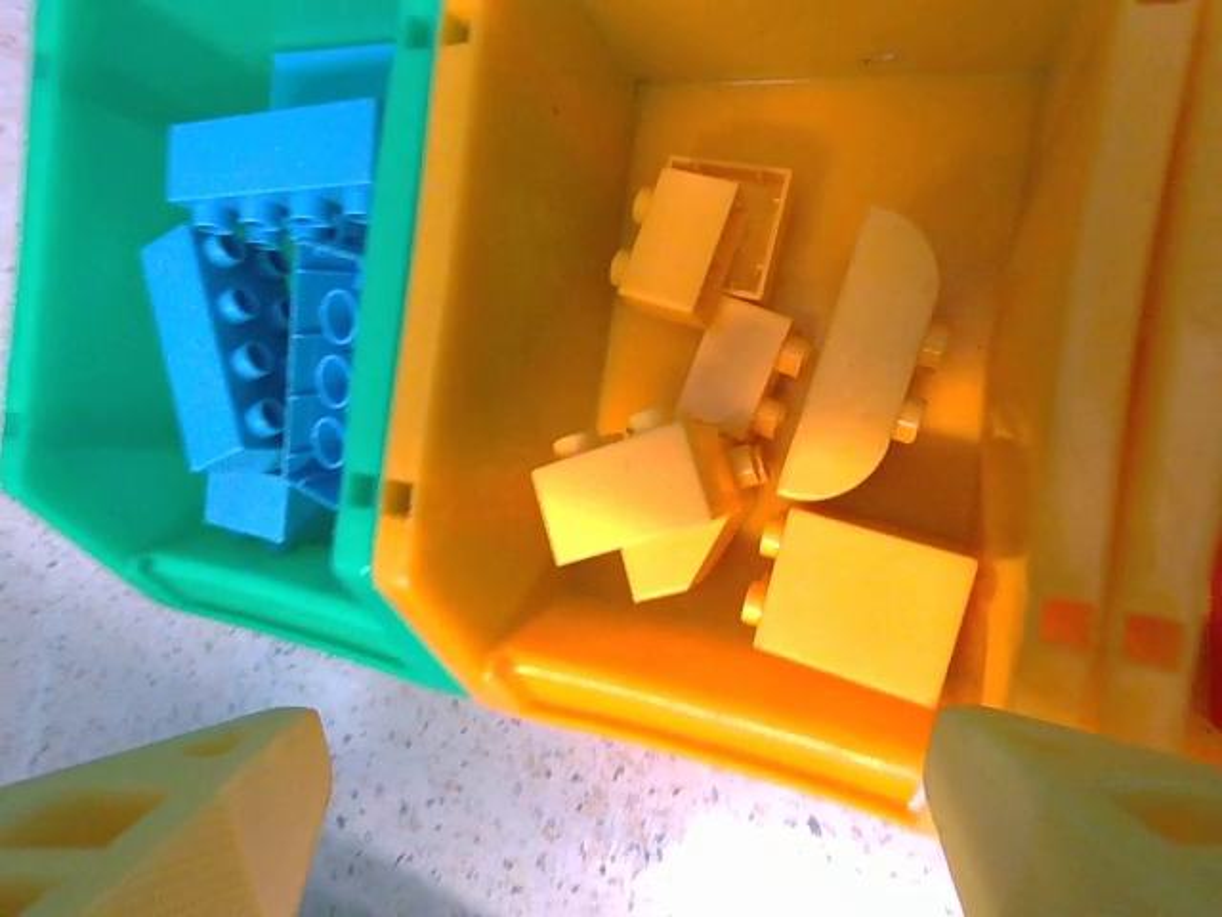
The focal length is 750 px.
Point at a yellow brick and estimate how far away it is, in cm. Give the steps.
Location: (646, 486)
Endpoints: (620, 440), (650, 537)
Span in pixels = sqrt((650 - 620)^2 + (537 - 440)^2) = 102 px
Physical span: about 1.9 cm
Depth = focal length * physical span / span in pixels = 750 * 1.9 / 102 = 14.0 cm
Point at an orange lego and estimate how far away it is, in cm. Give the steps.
Location: (860, 602)
Endpoints: (768, 578), (957, 633)
Span in pixels = sqrt((957 - 768)^2 + (633 - 578)^2) = 197 px
Physical span: about 3.8 cm
Depth = focal length * physical span / span in pixels = 750 * 3.8 / 197 = 14.5 cm
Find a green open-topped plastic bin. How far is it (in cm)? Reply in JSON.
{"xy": [125, 67], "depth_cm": 19.1}
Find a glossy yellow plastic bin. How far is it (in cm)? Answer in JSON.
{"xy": [1016, 125], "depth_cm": 17.0}
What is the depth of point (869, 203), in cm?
18.2
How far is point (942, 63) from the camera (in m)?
0.168
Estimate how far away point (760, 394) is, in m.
0.175
